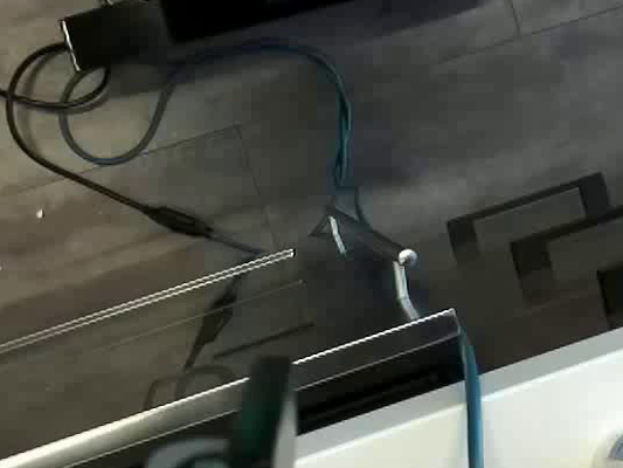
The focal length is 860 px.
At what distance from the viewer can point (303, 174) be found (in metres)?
1.346

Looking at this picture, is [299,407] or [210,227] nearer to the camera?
[299,407]

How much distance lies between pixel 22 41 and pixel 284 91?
0.387 m

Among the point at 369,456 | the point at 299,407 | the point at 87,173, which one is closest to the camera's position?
the point at 369,456

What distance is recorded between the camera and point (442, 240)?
135.8 centimetres

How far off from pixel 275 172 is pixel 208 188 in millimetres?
106

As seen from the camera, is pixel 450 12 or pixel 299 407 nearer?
pixel 299 407

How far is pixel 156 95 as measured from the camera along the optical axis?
1327 millimetres

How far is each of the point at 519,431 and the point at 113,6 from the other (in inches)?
38.95

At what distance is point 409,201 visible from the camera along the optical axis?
136.7 centimetres

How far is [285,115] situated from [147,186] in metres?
0.238

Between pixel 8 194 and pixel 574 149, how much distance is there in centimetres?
88.4

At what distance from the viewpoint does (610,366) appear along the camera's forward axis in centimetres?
49.2

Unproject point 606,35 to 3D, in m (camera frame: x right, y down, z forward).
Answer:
(0.468, -0.313, 1.365)

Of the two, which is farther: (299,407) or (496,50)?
(496,50)

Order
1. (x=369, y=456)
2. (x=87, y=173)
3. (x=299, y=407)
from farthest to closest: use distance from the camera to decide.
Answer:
(x=87, y=173) → (x=299, y=407) → (x=369, y=456)

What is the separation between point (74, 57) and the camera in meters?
1.295

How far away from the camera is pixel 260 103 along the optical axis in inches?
52.59

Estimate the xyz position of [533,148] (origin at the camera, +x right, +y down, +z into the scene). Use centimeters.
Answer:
(35.6, -13.7, 137.0)

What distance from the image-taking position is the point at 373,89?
135.0 centimetres

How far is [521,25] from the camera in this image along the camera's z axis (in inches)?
53.41

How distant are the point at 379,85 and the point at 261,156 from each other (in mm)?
214

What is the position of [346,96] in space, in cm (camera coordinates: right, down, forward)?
(5.6, -21.2, 135.1)
